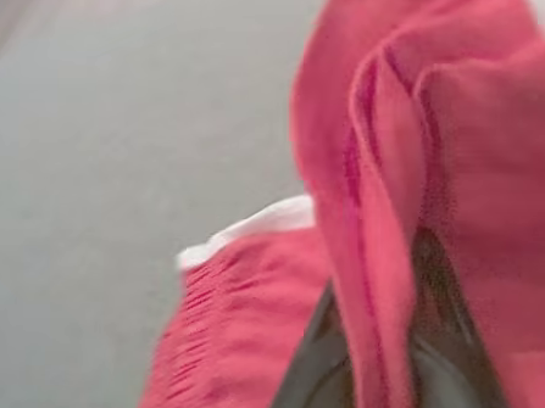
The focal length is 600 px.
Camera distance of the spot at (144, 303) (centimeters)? I'd estimate 29.0cm.
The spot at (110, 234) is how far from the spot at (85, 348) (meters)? Somewhere around 0.061m.
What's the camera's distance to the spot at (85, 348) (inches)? Roughly 11.9in.
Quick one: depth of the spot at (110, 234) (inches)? Approximately 13.1in.
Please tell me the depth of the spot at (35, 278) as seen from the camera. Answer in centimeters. That's 35.8cm.
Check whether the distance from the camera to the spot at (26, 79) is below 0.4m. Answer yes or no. No.
